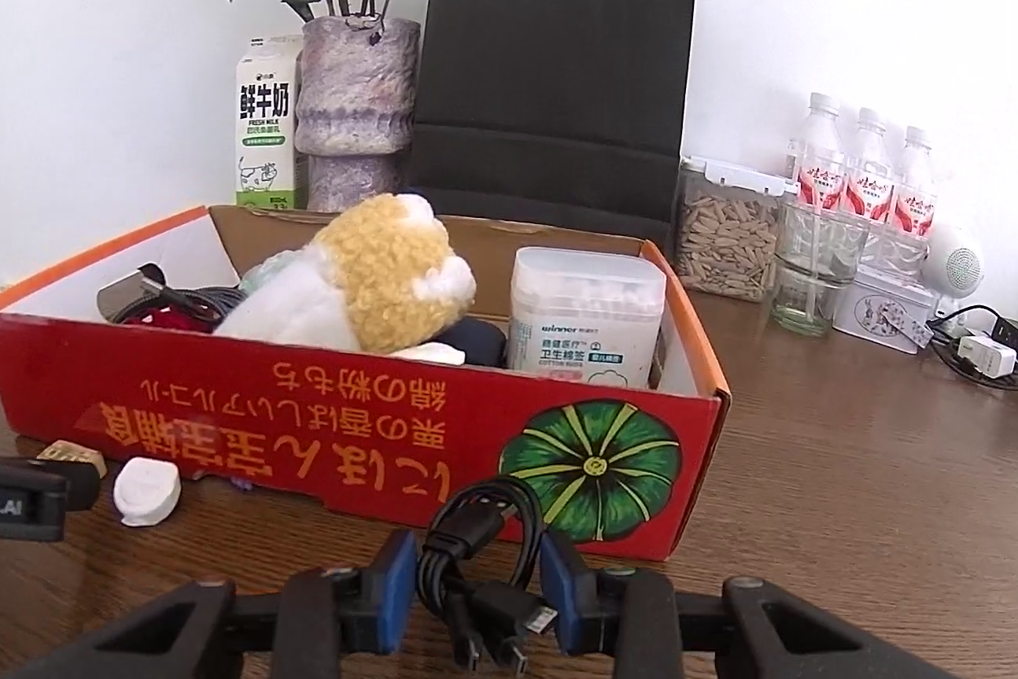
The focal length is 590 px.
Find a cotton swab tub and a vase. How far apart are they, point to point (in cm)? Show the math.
Cotton swab tub: at (584, 309), depth ~ 23.6 cm
Vase: at (356, 112), depth ~ 51.4 cm
Offset across the image ~ 29.6 cm
Depth offset = 51.4 - 23.6 = 27.8 cm
Total distance = sqrt(offset across the image**2 + depth offset**2) = sqrt(29.6**2 + 27.8**2) = 40.6 cm
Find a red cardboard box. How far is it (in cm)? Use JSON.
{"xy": [352, 419], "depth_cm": 19.1}
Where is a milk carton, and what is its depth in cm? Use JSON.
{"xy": [266, 136], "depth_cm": 57.0}
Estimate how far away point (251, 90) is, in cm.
54.4
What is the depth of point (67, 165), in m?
0.758
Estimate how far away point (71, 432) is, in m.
0.223
